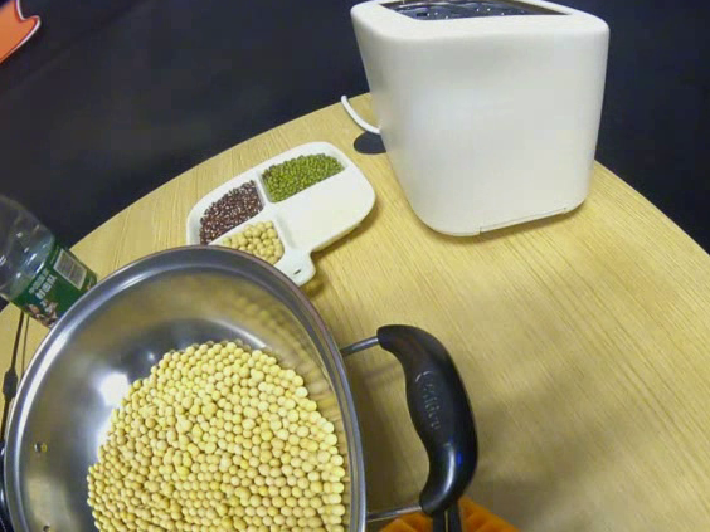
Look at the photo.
| distance camera to the surface at x=195, y=304 | 0.23 metres |
| camera depth of the surface at x=145, y=375 | 0.23 metres |
| the surface at x=484, y=155 observed depth | 0.18 metres |
| the surface at x=358, y=325 distance from the surface at x=207, y=425 | 0.11 metres |
| the surface at x=427, y=55 z-depth | 0.15 metres |
